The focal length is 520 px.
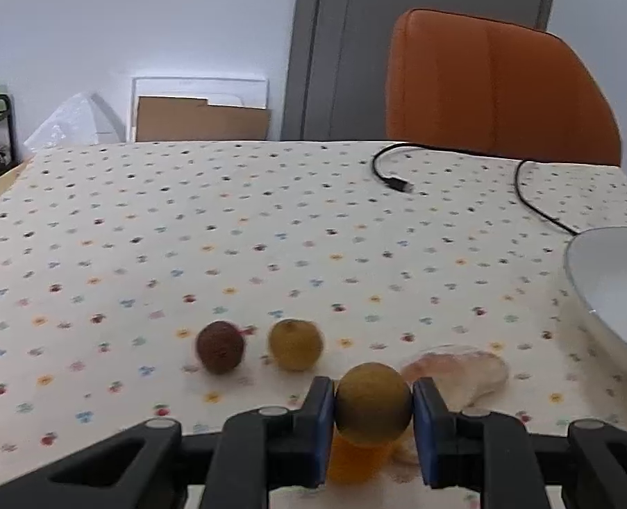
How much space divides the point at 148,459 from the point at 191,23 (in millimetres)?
1709

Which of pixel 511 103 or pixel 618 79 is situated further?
pixel 618 79

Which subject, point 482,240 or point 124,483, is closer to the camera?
point 124,483

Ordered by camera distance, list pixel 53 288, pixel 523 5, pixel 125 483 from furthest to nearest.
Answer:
pixel 523 5 → pixel 53 288 → pixel 125 483

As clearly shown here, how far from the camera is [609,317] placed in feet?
1.00

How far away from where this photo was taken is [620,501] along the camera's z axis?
5.9cm

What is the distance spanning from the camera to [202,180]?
1.477 ft

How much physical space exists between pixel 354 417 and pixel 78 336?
19.1 cm

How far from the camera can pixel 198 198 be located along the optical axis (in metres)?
0.42

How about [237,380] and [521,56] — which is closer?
[237,380]

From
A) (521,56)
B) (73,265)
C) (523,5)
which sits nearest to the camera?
(73,265)

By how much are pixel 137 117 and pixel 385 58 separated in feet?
2.79

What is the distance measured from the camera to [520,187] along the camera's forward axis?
51.3cm

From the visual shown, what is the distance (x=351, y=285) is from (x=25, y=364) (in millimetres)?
204

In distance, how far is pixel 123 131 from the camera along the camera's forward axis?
165.7 centimetres

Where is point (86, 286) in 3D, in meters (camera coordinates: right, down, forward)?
(-0.143, 0.019, 0.303)

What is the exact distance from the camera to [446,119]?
64.9 cm

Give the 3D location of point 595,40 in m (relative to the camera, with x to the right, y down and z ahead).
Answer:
(0.861, -0.683, 1.347)

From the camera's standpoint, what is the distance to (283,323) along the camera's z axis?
10.13 inches

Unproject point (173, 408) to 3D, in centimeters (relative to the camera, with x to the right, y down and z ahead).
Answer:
(-6.7, 7.2, 23.1)

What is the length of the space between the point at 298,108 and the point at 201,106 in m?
0.34

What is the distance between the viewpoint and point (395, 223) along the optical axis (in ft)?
1.33

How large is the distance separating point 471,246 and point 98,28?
1.60 m
